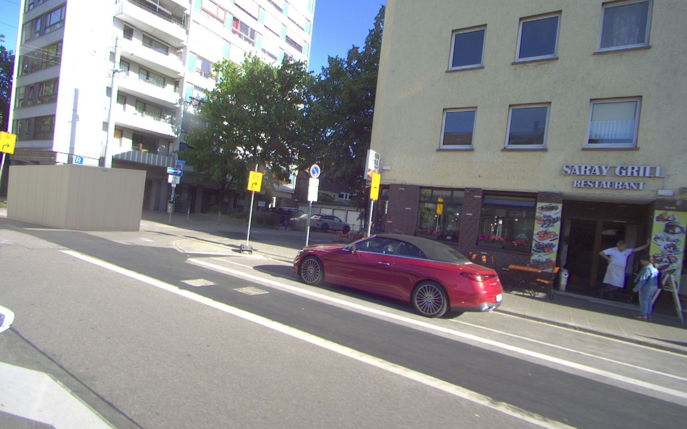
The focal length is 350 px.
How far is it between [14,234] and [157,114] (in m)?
25.9

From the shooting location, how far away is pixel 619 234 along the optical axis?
1488cm

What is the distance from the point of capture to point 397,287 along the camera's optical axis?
702cm

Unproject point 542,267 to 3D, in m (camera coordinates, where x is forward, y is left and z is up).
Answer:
(10.66, -5.95, -1.28)

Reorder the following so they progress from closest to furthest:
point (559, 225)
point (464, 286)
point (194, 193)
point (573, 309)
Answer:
1. point (464, 286)
2. point (573, 309)
3. point (559, 225)
4. point (194, 193)

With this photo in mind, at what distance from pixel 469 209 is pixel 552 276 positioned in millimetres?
3101

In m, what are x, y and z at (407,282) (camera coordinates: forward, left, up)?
(6.89, -1.21, -1.09)

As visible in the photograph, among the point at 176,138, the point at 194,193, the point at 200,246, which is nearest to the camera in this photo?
the point at 200,246

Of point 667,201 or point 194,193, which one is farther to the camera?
point 194,193

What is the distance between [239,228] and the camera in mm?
24002

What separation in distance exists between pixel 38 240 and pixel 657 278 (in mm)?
15924

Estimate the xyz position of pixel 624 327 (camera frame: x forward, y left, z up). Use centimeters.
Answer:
(775, -614, -218)

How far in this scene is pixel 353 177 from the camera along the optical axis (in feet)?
75.0

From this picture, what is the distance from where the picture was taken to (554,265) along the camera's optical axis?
1058 centimetres

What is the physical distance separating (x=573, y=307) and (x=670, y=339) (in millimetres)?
2101

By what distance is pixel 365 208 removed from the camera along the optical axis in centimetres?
1981

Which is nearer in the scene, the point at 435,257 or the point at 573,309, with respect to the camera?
the point at 435,257

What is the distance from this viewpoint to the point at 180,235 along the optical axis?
15286 mm

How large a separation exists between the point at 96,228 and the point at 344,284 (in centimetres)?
1199

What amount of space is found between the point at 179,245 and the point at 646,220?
48.7 ft

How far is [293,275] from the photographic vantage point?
30.4ft

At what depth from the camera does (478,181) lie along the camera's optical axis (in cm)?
1179

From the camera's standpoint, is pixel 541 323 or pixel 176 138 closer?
pixel 541 323
